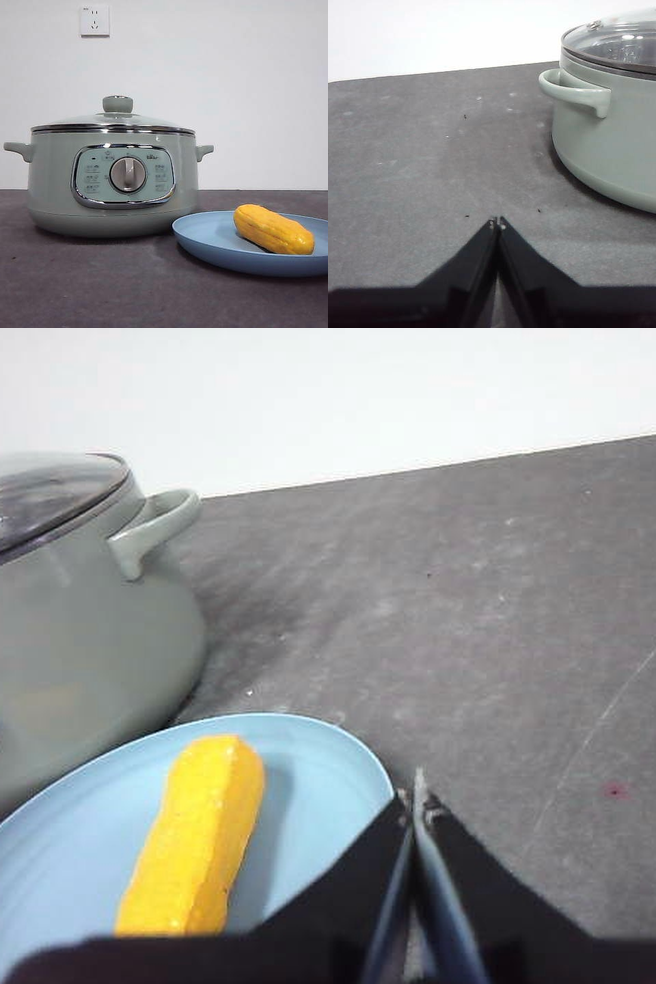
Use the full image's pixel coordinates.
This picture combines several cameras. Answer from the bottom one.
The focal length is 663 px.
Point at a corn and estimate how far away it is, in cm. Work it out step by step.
Location: (199, 836)
Edge pixels: (152, 827), (243, 856)
Apparent size = sqrt((243 - 152)**2 + (856 - 827)**2) = 96 px
Real size ~ 3.9 cm
Distance from the camera = focal length * real size / apparent size = 663 * 3.9 / 96 = 26.9 cm
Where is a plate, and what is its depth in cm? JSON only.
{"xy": [37, 875], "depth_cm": 30.8}
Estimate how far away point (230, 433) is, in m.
0.78
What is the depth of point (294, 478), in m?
0.80
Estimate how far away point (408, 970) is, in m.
0.22
